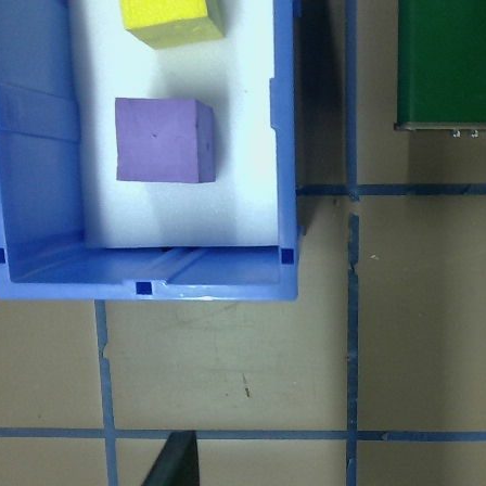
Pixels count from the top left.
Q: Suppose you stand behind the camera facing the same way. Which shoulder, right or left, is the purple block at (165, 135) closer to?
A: left
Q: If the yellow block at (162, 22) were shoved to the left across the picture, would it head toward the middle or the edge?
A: the edge
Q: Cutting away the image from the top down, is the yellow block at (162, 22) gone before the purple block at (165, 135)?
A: yes
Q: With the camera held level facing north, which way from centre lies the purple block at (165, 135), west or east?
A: west
